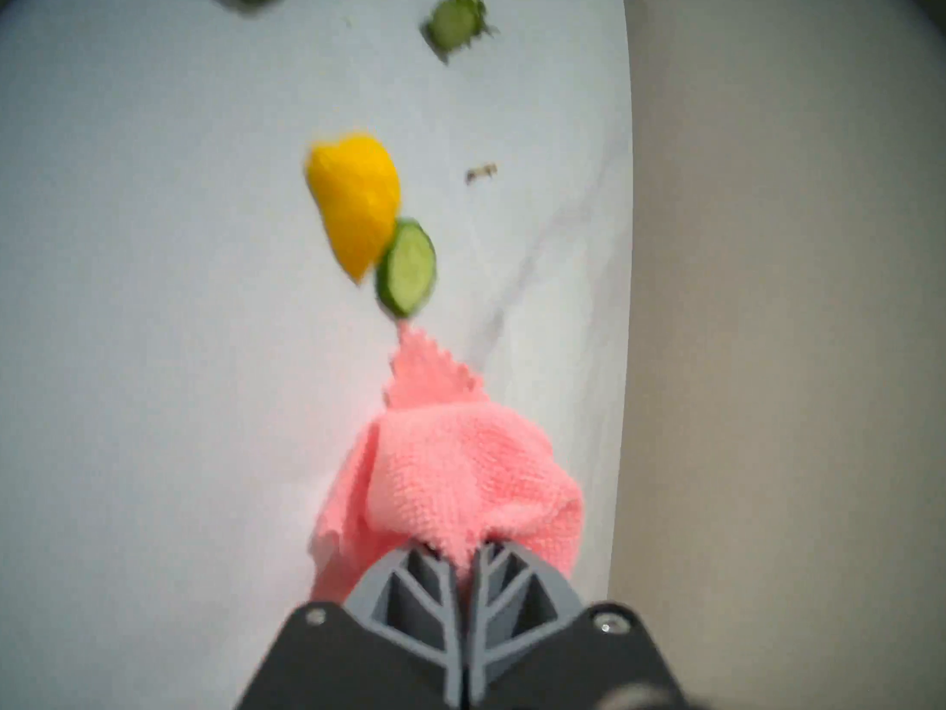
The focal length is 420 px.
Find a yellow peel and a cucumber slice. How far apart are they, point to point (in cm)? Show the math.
Yellow peel: at (357, 201), depth: about 10.6 cm
Cucumber slice: at (407, 268), depth: about 13.2 cm
Difference in the image plane: about 1.3 cm
Depth difference = 13.2 - 10.6 = 2.6 cm
Straight-line distance = sqrt(difference in the image plane^2 + depth difference^2) = sqrt(1.3^2 + 2.6^2) = 2.9 cm
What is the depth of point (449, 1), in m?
0.129
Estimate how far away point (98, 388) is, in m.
0.064
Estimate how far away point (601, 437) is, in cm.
54.4
